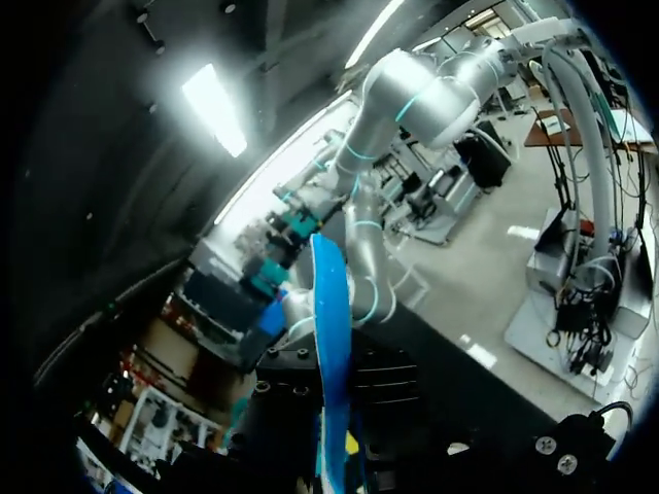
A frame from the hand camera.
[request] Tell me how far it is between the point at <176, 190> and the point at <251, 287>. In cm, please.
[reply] Roughly 276.3 centimeters.
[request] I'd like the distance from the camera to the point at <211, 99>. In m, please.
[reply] Roughly 1.281 meters.
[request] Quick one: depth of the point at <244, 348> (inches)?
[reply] Roughly 61.0 inches.
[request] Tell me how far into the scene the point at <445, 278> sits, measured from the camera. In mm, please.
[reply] Roughly 1534 millimeters.
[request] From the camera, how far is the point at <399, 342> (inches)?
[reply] Roughly 23.5 inches.
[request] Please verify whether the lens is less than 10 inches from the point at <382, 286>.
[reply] No.
